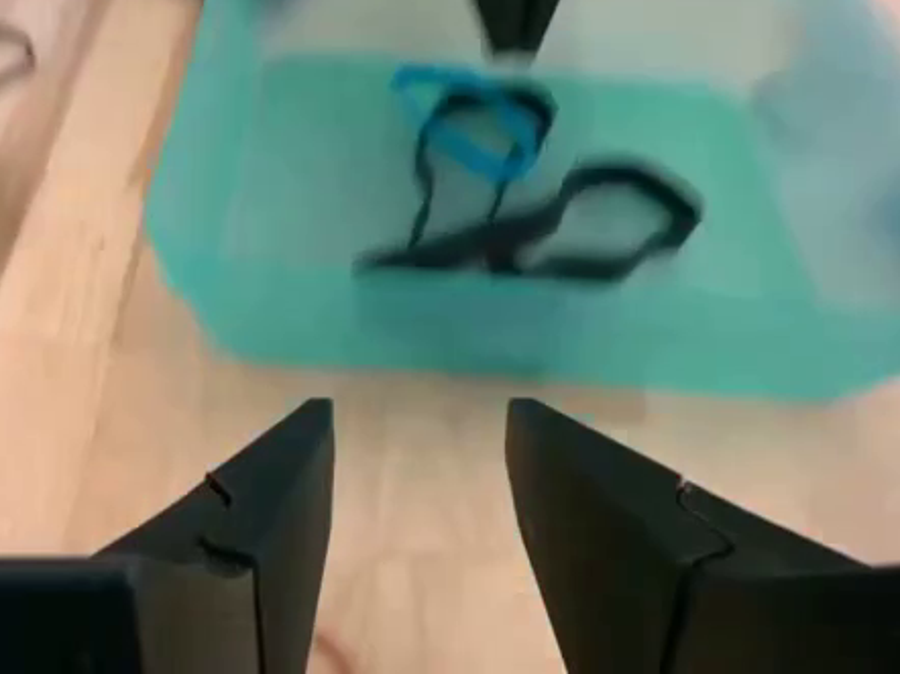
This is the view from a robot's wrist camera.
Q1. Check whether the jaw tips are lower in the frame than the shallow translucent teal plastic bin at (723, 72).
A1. yes

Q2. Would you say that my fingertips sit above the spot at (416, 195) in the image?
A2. no

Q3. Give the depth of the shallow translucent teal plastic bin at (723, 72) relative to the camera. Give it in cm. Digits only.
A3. 32.6

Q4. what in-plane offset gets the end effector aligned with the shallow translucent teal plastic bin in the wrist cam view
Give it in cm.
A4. right 17.3 and up 5.3

